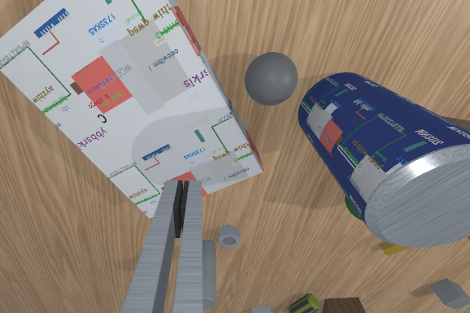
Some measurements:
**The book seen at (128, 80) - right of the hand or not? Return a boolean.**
false

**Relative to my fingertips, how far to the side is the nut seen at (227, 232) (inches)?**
right by 1.3 inches

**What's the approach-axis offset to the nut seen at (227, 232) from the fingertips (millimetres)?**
about 128 millimetres

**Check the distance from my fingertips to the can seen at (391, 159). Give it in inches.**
about 3.8 inches

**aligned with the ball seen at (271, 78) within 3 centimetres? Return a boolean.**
false

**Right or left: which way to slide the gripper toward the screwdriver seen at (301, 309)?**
right

